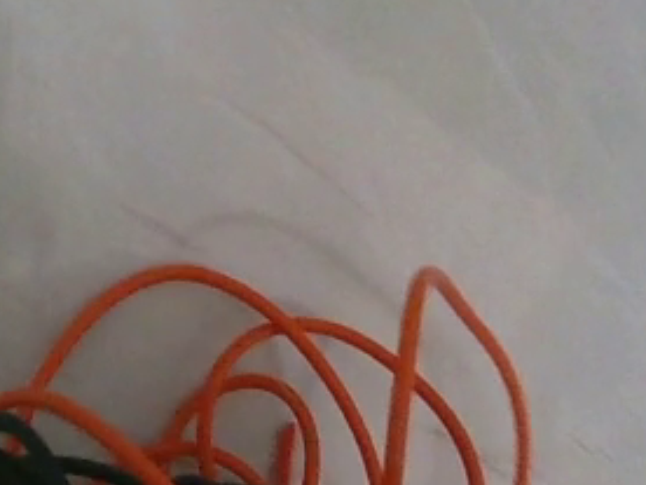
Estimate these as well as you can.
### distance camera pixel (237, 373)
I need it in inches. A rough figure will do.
5

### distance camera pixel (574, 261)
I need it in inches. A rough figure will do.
5

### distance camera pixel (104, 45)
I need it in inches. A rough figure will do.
4

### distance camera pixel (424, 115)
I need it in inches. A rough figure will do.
5

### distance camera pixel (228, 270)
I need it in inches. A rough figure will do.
4

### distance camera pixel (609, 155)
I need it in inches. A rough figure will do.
5

